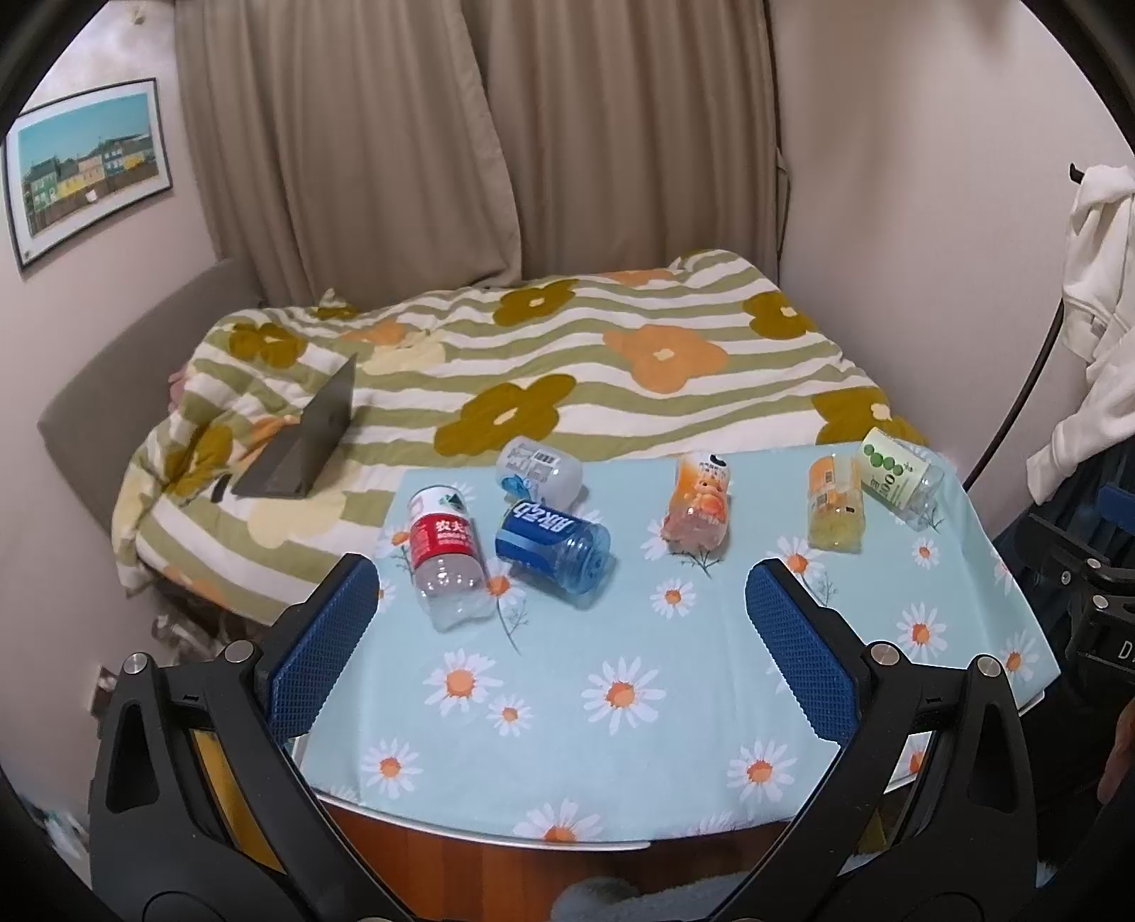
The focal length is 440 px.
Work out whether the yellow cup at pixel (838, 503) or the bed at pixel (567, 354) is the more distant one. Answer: The bed is further.
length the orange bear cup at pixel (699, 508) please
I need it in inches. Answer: 3.9 inches or so.
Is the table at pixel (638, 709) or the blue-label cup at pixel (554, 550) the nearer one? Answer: The closer one is the table.
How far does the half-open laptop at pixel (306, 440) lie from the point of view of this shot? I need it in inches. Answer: It's roughly 28.4 inches from the lens.
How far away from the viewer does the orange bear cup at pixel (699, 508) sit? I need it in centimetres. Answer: The depth is 36.3 centimetres.
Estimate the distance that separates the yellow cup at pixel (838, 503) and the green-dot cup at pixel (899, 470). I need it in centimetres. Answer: Roughly 10.8 centimetres in a straight line.
